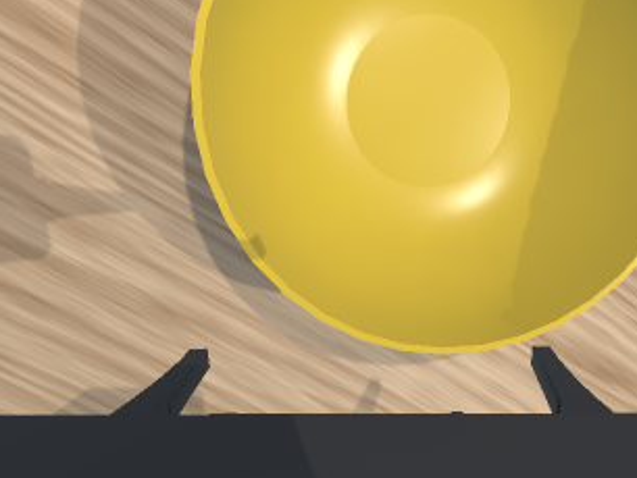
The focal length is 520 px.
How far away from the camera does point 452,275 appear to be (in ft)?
0.785

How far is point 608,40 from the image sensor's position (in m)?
0.214

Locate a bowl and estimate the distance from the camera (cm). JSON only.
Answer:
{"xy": [452, 77], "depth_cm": 23.9}

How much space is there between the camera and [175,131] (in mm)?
243

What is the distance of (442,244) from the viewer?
0.248 metres

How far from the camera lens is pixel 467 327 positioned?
0.218 meters

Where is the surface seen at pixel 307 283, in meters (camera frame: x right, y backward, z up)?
(-0.003, -0.207, -0.018)

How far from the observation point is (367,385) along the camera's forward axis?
0.926ft

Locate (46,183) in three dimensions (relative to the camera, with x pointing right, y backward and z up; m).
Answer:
(-0.118, -0.246, 0.024)

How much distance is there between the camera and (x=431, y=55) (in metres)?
0.236

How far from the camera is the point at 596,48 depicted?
0.219 metres

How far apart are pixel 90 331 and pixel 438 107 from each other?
19.7cm

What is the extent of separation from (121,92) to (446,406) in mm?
229
